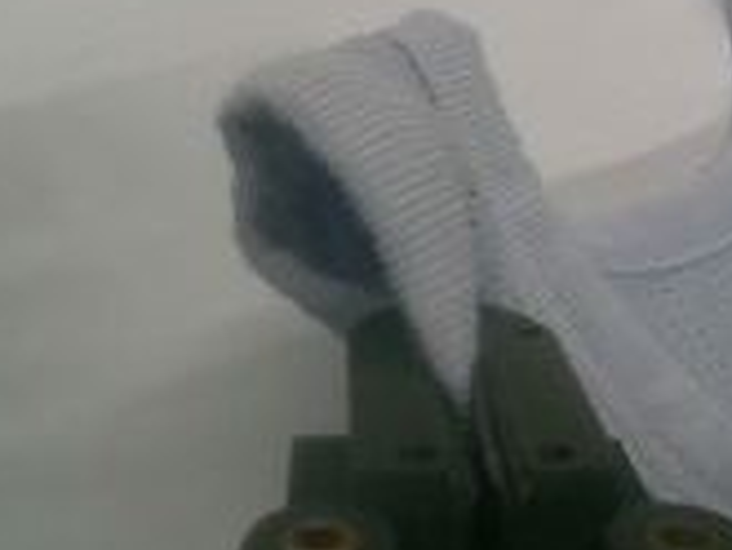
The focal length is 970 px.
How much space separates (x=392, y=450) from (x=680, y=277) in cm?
11.6

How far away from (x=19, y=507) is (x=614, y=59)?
0.477 feet

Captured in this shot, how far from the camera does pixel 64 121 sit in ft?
0.565

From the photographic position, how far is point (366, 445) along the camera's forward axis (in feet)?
0.270

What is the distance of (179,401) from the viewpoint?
155mm

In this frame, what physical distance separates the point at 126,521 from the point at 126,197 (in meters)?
0.056

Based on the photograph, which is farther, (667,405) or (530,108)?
(530,108)

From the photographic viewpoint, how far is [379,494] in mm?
78

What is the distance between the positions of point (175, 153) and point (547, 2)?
0.088 meters

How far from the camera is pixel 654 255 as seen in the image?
18.2cm

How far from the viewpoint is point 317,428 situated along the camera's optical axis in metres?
0.158

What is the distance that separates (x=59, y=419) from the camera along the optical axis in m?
0.150

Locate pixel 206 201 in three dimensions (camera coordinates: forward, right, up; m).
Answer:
(0.171, -0.028, 0.013)

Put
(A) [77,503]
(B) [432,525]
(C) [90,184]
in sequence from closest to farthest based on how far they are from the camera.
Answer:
(B) [432,525] → (A) [77,503] → (C) [90,184]

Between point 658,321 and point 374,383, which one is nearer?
point 374,383

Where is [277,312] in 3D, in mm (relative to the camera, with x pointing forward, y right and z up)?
(165, -15, -7)

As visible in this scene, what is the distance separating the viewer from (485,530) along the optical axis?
0.272ft

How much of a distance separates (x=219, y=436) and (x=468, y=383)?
0.066m

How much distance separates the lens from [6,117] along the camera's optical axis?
17.0 cm

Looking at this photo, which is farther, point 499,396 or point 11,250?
point 11,250

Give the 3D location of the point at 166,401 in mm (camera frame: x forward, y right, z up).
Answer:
(155, -32, -21)

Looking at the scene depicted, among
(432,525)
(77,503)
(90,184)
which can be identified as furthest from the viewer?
(90,184)
